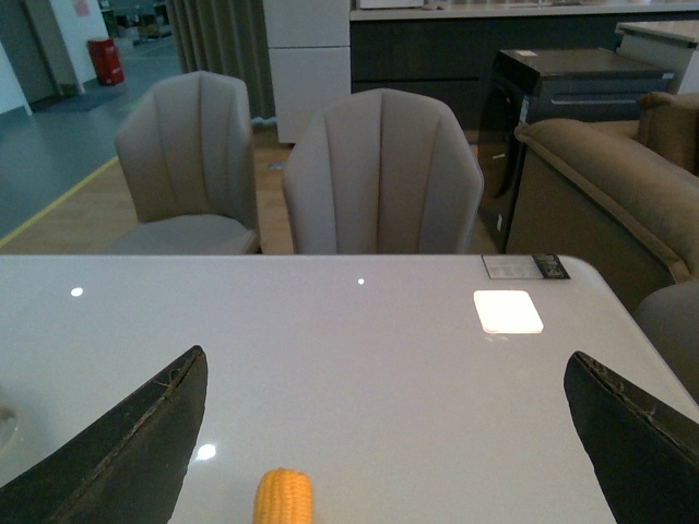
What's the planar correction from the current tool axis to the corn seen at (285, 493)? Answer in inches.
2.4 inches left, 10.8 inches down
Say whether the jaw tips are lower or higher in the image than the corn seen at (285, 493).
higher
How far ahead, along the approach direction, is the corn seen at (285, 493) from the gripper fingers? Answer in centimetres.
14.2 centimetres
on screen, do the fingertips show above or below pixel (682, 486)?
above
